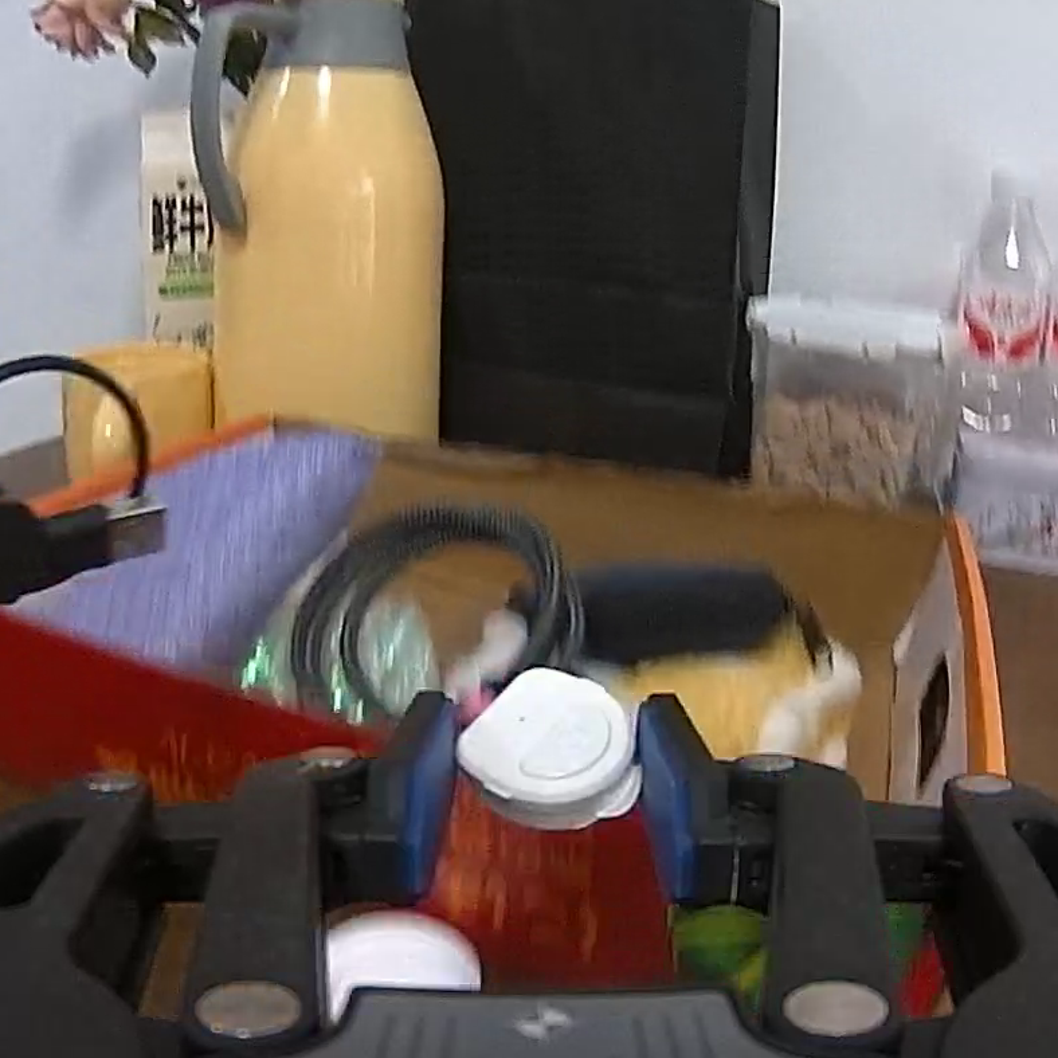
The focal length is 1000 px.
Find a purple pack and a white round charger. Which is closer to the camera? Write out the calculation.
Purple pack: pixel (250, 532), depth: about 28.8 cm
White round charger: pixel (547, 744), depth: about 14.3 cm
Comparison: 14.3 < 28.8
Closer: white round charger
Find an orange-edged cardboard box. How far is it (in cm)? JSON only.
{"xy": [971, 588], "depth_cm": 31.4}
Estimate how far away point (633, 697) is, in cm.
27.9
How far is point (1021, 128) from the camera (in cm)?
59.3
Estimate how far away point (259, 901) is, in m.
0.070
